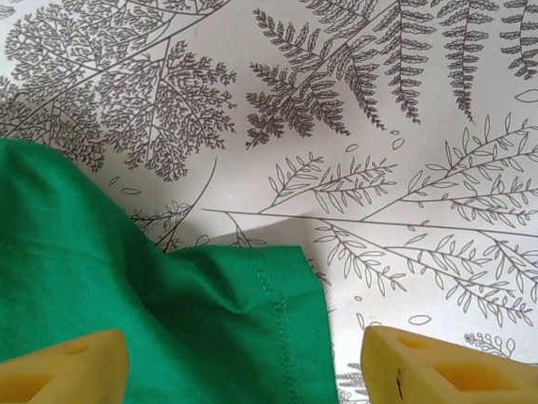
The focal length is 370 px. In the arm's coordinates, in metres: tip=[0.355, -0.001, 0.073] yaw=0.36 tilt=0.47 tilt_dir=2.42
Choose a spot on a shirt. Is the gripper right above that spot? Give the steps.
Shirt: at (284, 356)
Spot straight below the gripper: (274, 289)
Gap right in the image ~ 0.004 m
Gap up in the image ~ -0.028 m
Image right, in the arm's axes = (cos(yaw), sin(yaw)) = (cos(0.36), sin(0.36)) = (0.936, 0.352)
Image up, in the arm's axes = (-sin(yaw), cos(yaw)) = (-0.352, 0.936)
Move = gap right * image right + gap up * image up = 0.004 * (0.936, 0.352) + (-0.028) * (-0.352, 0.936) = (0.014, -0.025) m
Target = tip + move = (0.355, -0.001) + (0.014, -0.025) = (0.369, -0.026) m
Distance to move = sqrt(0.014**2 + (-0.025)**2) = 0.029 m
Lined up (within 0.02 m)? 0.029 >= 0.02, so no
